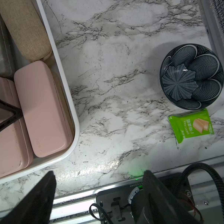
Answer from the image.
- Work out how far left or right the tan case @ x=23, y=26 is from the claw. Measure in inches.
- 6 inches to the left
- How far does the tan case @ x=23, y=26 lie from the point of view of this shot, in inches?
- 9 inches
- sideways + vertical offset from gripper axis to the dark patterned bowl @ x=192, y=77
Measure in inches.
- 8 inches to the right, then 1 inch up
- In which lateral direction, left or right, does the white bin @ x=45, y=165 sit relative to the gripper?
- left
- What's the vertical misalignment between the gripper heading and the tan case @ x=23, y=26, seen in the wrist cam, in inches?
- 4 inches up
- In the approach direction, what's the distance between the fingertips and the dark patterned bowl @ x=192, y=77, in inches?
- 8 inches
